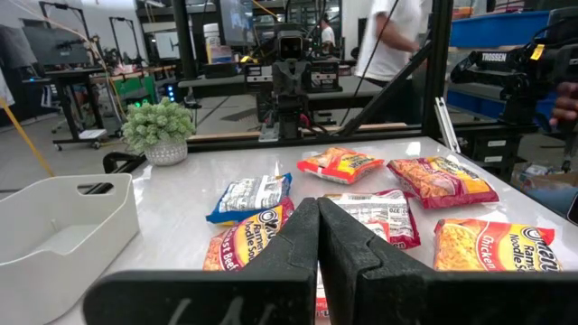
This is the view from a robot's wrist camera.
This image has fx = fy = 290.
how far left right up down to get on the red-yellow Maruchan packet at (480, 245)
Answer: right by 184 millimetres, down by 123 millimetres
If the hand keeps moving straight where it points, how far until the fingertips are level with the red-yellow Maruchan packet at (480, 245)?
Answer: about 156 millimetres
